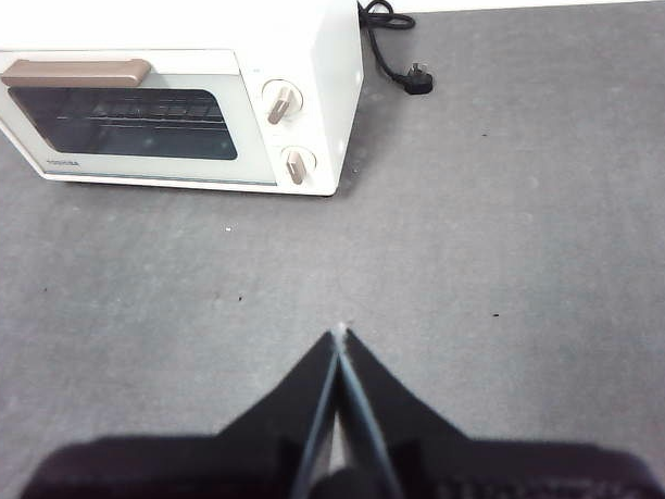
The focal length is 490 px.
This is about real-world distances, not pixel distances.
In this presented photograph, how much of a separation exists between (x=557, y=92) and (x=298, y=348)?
45.6 centimetres

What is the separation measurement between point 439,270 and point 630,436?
20.6cm

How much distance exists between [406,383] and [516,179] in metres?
0.265

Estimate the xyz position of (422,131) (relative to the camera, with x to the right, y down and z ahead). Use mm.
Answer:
(111, -147, 605)

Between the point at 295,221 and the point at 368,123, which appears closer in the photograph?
the point at 295,221

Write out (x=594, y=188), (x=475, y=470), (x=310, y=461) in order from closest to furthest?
(x=475, y=470)
(x=310, y=461)
(x=594, y=188)

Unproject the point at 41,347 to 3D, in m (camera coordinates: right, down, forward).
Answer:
(-0.284, 0.096, 0.488)

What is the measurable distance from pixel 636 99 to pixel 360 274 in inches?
16.16

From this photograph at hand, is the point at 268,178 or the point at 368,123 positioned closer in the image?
the point at 268,178

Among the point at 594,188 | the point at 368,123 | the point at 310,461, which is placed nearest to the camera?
the point at 310,461

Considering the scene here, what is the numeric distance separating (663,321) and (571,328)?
79mm

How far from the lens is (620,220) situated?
0.492 metres

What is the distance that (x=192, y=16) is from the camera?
42.4 cm

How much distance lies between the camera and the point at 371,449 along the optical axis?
0.085m

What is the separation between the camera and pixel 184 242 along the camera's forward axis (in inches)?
21.45

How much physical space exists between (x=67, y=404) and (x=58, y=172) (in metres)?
0.283

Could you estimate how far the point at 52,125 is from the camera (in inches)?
20.67

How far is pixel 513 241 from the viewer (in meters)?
0.493

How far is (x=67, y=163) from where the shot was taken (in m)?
0.573

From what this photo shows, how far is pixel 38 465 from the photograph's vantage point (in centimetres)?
42.0

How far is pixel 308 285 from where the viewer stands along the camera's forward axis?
0.493m

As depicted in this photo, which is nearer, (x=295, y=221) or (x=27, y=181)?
(x=295, y=221)

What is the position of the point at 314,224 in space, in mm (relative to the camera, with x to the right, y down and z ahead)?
(-20, -28, 538)
